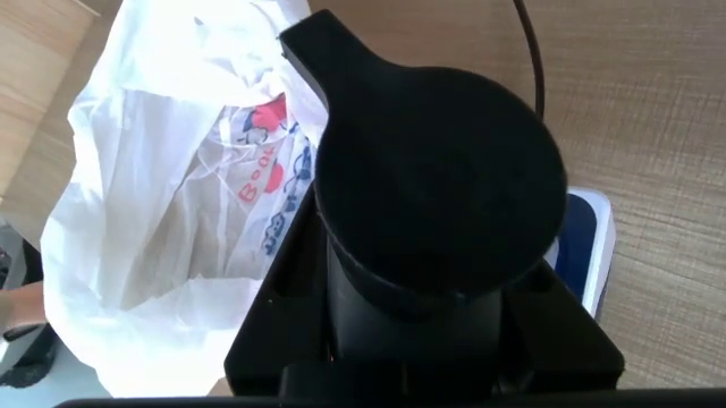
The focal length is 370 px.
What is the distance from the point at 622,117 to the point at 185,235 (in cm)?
33.8

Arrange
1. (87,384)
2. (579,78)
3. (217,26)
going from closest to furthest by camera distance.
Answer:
(579,78) → (217,26) → (87,384)

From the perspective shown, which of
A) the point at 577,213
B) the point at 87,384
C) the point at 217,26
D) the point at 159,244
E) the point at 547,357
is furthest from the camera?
the point at 87,384

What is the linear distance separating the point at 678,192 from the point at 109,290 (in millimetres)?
427

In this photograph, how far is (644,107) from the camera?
19.8 centimetres

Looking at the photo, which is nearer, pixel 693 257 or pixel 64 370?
pixel 693 257

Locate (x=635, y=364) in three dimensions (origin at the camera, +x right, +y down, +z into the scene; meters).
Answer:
(0.129, 0.075, 0.170)

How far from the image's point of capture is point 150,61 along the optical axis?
297mm

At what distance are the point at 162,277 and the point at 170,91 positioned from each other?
16.8 centimetres

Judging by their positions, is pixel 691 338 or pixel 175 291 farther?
pixel 175 291

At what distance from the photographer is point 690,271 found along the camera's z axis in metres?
0.170

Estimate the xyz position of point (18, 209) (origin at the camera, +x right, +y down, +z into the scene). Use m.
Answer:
(-0.495, 0.006, 0.524)

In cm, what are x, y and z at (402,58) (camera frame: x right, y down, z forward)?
(3.2, -11.4, 28.5)

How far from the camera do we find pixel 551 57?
0.228 meters

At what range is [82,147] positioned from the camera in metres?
0.323

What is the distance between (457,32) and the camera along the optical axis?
10.52 inches

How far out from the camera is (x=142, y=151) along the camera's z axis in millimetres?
335

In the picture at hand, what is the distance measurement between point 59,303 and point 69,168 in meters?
0.298

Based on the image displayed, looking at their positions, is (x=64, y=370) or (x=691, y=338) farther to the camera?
(x=64, y=370)

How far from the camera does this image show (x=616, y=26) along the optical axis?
0.711ft

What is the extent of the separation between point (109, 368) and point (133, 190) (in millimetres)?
163

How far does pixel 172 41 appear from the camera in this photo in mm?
287

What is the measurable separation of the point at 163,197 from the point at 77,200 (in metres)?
0.070
